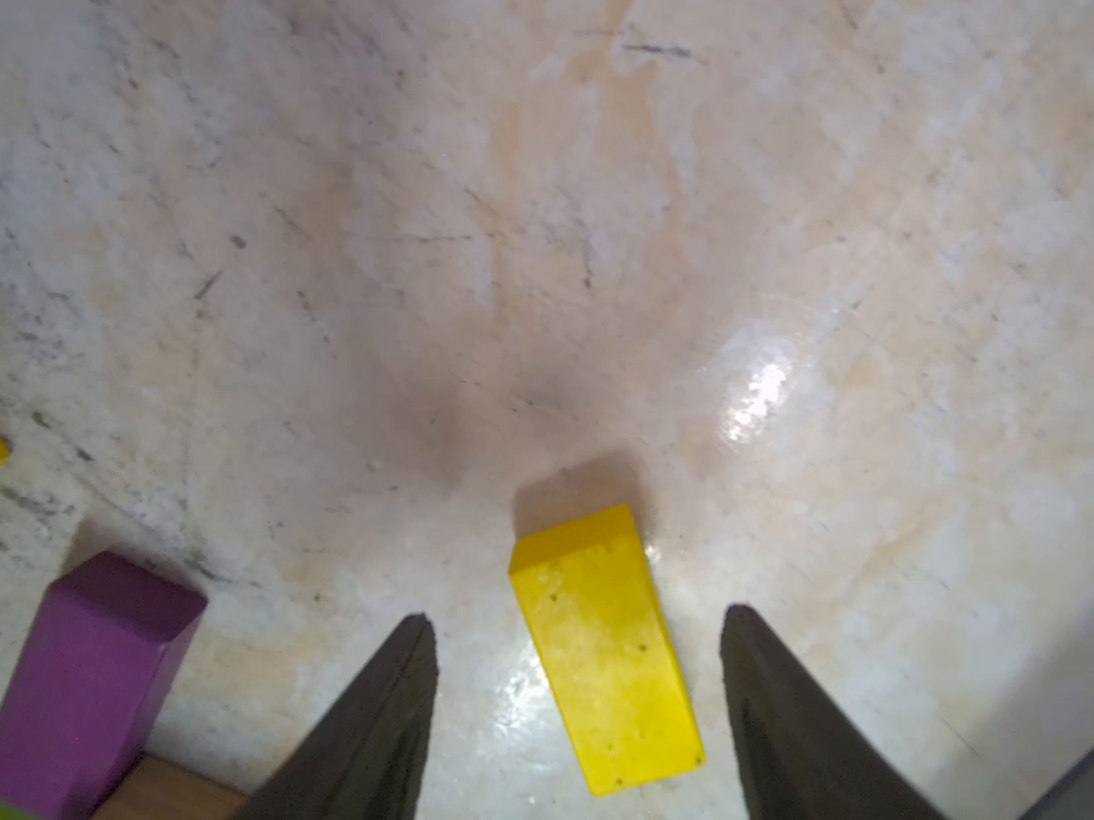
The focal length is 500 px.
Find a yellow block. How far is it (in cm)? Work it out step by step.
Position in the image: (580, 576)
Opposite edges: (547, 674), (667, 634)
Apparent span = sqrt((667 - 547)^2 + (674 - 634)^2) = 126 px
Real span ≈ 2.9 cm
Distance from the camera = focal length * real span / apparent span = 500 * 2.9 / 126 = 11.5 cm
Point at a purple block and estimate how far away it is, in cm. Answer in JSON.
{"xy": [115, 622], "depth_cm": 11.2}
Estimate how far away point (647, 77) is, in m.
0.106
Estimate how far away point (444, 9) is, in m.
0.103
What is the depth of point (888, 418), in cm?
12.1
